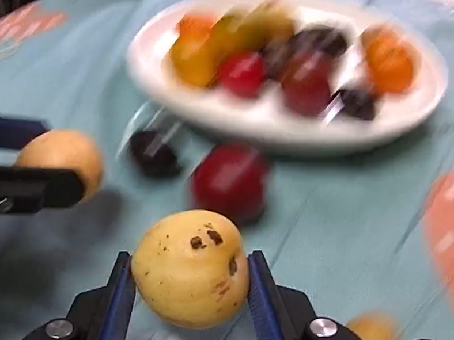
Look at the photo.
(1) Would you say the spotted yellow fruit seen at (190, 277) is farther from the viewer than the tan fruit seen at (71, 153), or closer to the viewer?
Solution: closer
(2) Seen from the wrist camera, is moving the white plate seen at (417, 116) toward the tan fruit seen at (71, 153) a move to the right or to the left?
Solution: left
(3) To reach the spotted yellow fruit seen at (190, 277) in this image, which way should the tan fruit seen at (71, 153) go vertically?
Solution: down
(4) Is the width of the spotted yellow fruit seen at (190, 277) larger than 0.7 inches?
Solution: yes
(5) How does the spotted yellow fruit seen at (190, 277) compare with the white plate seen at (417, 116) in distance from the camera? Answer closer or farther.
Solution: closer
(6) Which horizontal direction does the spotted yellow fruit seen at (190, 277) take toward the white plate seen at (417, 116) in this image, right or left?
Solution: right
(7) Which direction in the image, down or up, should the white plate seen at (417, 116) be moved toward the spotted yellow fruit seen at (190, 277)?
Solution: down
